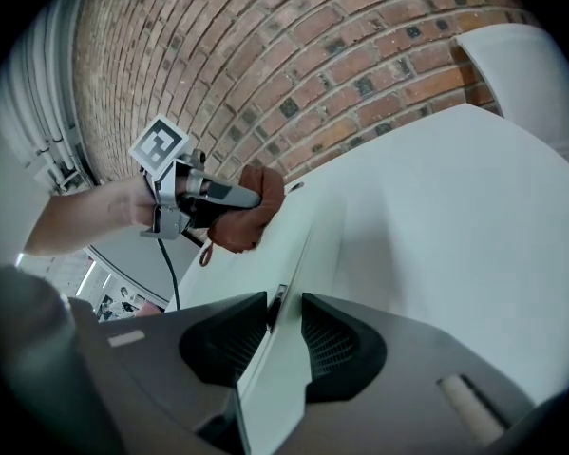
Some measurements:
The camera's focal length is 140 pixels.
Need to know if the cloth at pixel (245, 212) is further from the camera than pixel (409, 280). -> yes
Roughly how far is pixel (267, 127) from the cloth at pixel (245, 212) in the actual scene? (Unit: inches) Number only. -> 11.7
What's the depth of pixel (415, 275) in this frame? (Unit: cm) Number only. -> 9.6
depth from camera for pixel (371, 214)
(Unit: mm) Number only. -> 170
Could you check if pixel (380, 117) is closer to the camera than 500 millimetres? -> yes
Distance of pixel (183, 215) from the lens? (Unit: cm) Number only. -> 17.9
